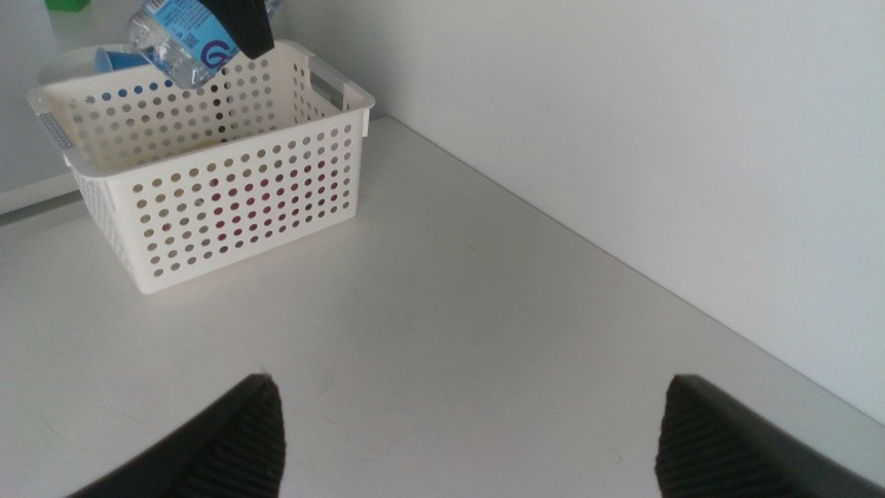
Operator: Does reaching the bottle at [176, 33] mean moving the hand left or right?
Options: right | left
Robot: left
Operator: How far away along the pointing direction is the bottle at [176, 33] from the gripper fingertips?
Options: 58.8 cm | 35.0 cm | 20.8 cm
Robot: 35.0 cm
